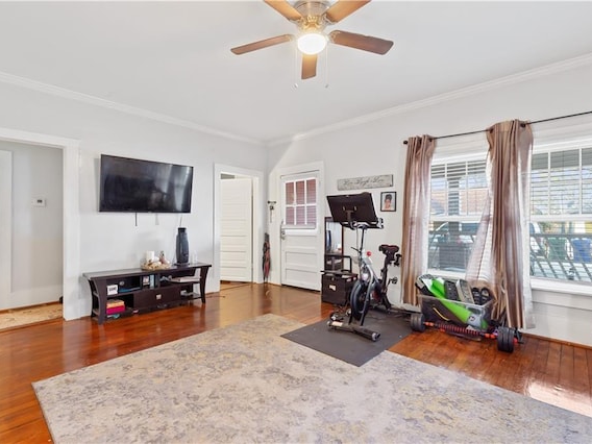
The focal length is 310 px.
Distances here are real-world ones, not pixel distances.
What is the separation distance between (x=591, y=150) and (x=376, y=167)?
2.22 m

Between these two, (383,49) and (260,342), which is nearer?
(383,49)

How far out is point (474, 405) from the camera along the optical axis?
2.09 meters

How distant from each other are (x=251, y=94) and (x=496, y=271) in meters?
3.44

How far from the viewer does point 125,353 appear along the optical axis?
8.99 ft

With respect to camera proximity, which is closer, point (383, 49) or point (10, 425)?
point (10, 425)

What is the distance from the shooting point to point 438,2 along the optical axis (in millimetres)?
2275

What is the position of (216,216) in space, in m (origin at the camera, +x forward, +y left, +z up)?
(5.23, 1.37, 0.10)

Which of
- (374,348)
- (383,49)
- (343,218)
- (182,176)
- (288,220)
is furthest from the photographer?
(288,220)

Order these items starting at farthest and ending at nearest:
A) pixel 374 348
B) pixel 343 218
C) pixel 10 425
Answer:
pixel 343 218
pixel 374 348
pixel 10 425

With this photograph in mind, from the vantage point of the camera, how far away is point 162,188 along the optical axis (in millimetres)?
4393

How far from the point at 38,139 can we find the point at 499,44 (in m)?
4.85

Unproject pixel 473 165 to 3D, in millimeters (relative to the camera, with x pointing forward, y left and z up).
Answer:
(3856, -2142, 689)

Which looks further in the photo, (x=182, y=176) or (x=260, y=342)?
(x=182, y=176)

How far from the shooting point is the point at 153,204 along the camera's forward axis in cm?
433

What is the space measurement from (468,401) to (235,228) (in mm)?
4822

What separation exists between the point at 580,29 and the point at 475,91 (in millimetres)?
1086

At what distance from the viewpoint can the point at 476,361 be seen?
9.07ft

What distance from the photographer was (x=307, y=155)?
548 cm

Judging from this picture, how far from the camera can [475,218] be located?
150 inches

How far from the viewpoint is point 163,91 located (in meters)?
3.68

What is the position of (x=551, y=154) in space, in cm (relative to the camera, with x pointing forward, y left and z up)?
(337, -266, 70)

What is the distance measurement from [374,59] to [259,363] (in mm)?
3013
